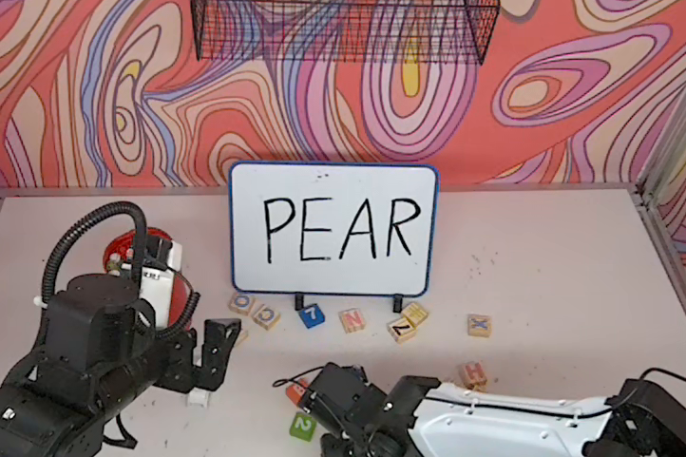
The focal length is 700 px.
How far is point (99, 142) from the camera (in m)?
1.187
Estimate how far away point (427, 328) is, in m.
1.047
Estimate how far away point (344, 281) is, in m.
1.044
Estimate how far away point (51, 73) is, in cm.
108.3
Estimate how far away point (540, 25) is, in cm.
103.7
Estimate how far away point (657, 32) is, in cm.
104.3
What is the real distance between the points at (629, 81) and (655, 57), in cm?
4.8
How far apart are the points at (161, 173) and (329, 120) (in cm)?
31.3
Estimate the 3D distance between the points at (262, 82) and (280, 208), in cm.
23.3
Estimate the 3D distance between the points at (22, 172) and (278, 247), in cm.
51.5
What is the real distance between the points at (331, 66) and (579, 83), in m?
0.400
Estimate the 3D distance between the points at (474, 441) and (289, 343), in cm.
48.1
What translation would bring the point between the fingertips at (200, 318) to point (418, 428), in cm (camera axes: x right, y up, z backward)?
21.1, -8.8, 12.1
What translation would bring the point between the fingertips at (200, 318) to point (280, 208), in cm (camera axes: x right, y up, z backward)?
8.3, 13.6, -26.4
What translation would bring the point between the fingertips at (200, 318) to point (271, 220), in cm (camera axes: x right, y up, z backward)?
6.9, 11.9, -27.7
